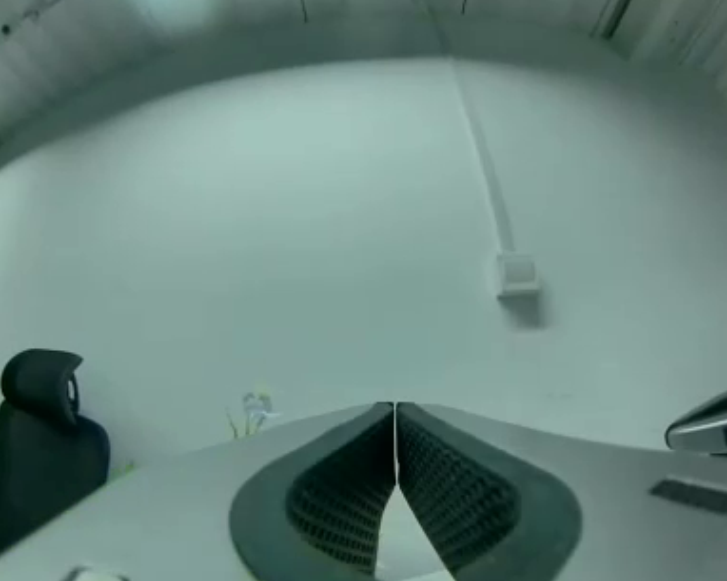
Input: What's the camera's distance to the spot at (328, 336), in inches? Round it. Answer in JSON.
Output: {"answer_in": 24}
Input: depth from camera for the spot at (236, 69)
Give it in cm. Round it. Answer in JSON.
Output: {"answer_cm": 90}
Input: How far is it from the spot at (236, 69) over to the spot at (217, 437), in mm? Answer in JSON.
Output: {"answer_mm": 1230}
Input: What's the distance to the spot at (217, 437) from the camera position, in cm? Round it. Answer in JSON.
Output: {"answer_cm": 57}
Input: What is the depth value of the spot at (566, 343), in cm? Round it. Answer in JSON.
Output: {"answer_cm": 53}
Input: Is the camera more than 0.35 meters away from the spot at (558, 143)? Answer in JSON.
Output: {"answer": true}
